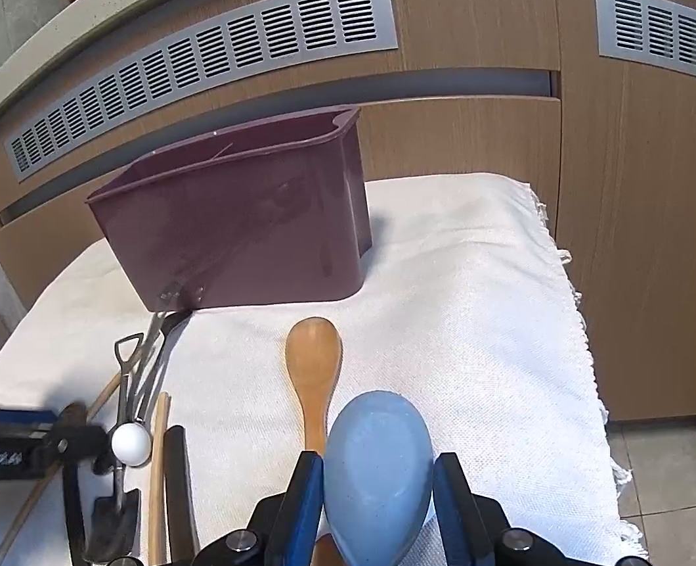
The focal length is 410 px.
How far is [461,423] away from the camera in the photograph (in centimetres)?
15.3

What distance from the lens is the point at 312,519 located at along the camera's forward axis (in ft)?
0.293

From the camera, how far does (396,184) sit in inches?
15.57

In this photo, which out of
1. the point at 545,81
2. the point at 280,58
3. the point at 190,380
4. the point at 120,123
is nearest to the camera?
the point at 190,380

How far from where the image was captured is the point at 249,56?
36.2cm

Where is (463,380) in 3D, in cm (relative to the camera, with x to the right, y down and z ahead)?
(5.1, 4.3, 17.0)

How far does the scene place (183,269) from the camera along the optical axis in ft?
0.854

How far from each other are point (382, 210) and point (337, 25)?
0.193 meters

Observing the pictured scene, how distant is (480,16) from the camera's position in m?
0.304

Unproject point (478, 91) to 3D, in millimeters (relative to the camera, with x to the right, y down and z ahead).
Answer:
(122, -194, 352)

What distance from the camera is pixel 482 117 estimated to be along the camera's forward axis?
35.9 cm

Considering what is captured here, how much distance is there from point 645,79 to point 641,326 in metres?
0.328

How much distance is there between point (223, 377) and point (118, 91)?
15.80 inches

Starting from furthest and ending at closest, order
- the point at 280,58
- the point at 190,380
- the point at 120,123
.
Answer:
1. the point at 120,123
2. the point at 280,58
3. the point at 190,380

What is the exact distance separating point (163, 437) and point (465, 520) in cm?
16.6

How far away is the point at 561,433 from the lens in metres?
0.141

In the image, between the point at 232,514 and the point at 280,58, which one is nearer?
the point at 232,514

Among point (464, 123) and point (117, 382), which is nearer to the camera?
point (117, 382)

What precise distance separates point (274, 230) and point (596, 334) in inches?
17.95

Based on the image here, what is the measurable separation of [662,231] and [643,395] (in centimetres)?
30.9

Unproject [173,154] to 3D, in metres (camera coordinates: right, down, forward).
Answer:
(-0.137, -0.106, 0.289)

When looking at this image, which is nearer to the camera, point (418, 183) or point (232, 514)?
point (232, 514)

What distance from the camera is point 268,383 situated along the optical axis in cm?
20.6
